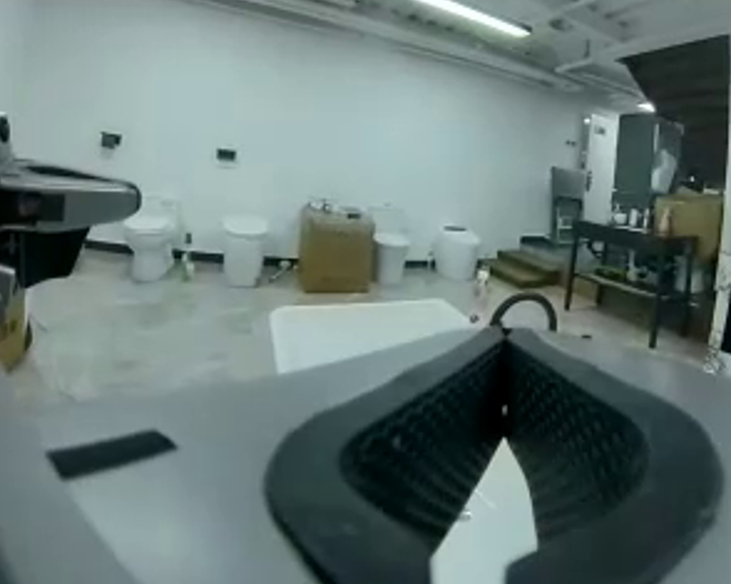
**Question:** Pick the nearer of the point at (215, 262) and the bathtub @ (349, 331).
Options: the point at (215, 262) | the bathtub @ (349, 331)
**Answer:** the bathtub @ (349, 331)

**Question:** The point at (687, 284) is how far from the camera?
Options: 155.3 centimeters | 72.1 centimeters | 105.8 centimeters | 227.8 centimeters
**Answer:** 227.8 centimeters

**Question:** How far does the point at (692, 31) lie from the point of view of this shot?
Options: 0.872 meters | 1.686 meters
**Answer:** 1.686 meters

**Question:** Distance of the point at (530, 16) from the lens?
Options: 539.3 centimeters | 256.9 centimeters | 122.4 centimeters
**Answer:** 256.9 centimeters

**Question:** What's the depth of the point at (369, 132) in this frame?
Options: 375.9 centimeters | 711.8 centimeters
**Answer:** 375.9 centimeters

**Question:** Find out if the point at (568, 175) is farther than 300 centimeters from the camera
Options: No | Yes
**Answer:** Yes

